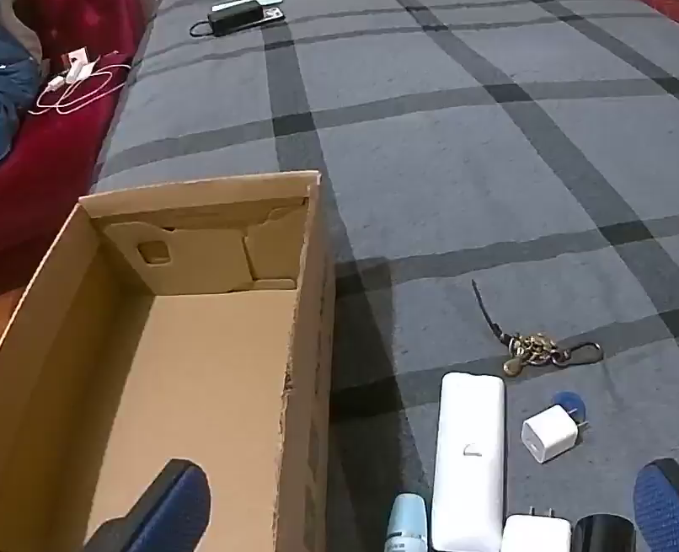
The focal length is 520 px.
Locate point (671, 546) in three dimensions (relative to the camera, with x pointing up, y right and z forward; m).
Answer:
(-0.052, 0.062, 0.074)

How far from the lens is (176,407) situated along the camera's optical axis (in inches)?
15.09

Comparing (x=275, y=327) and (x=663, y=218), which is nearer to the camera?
(x=275, y=327)

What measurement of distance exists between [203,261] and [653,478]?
0.40m

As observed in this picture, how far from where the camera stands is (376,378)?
15.07 inches

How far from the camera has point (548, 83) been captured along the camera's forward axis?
692 millimetres

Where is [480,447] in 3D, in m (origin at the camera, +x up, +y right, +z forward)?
(-0.115, 0.092, 0.323)

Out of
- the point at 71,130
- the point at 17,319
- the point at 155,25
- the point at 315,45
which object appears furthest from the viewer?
the point at 71,130

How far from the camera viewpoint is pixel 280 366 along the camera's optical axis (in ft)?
1.31

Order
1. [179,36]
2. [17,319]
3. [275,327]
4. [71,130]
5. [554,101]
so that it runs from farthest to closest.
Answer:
[71,130] > [179,36] > [554,101] > [275,327] > [17,319]

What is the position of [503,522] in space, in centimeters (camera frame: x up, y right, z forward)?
(-15.9, 10.2, 29.6)

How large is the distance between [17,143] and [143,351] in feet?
3.79

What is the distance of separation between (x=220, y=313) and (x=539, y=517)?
0.998 feet

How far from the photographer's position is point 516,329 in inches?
15.80

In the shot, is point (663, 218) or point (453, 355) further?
point (663, 218)

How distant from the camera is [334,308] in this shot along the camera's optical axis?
434 mm

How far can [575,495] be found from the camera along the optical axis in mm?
298

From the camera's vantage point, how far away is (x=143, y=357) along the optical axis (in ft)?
1.38

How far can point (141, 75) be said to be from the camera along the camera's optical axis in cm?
87.0

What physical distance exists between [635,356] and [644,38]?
764 millimetres

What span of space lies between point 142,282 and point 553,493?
0.39m

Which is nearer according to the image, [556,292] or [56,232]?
[556,292]

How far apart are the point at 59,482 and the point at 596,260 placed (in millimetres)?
499
